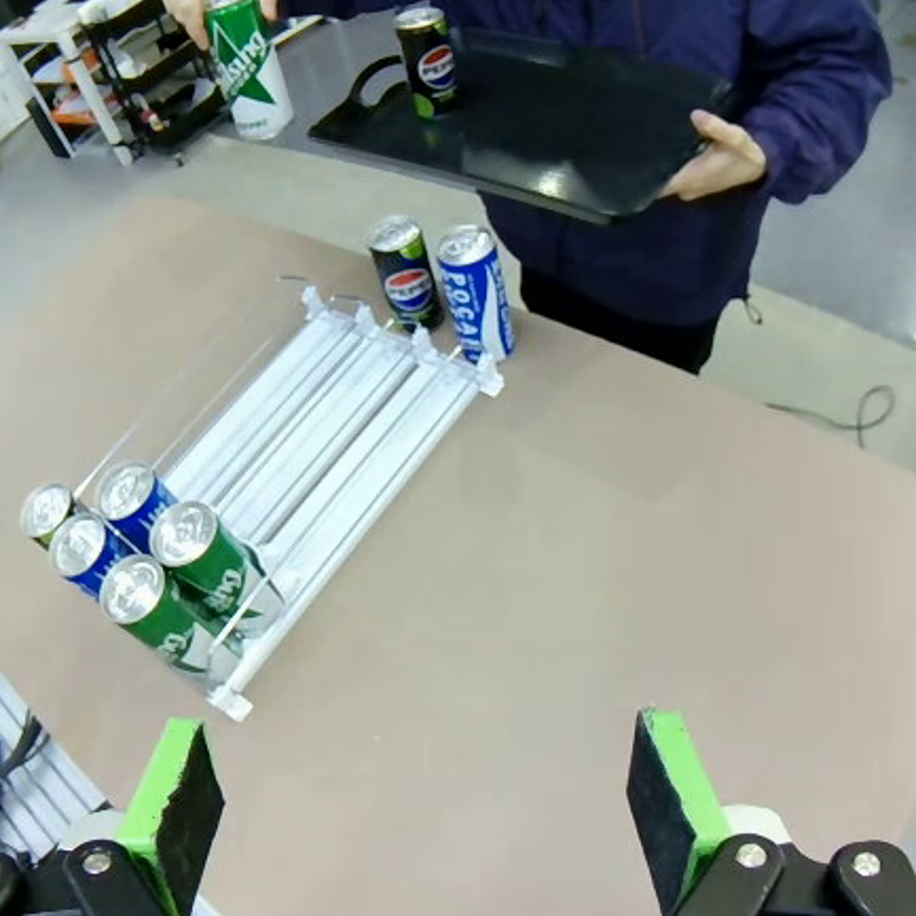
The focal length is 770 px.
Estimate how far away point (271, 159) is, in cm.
261.1
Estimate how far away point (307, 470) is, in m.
0.69
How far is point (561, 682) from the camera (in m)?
0.55
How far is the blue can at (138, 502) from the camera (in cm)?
57.2
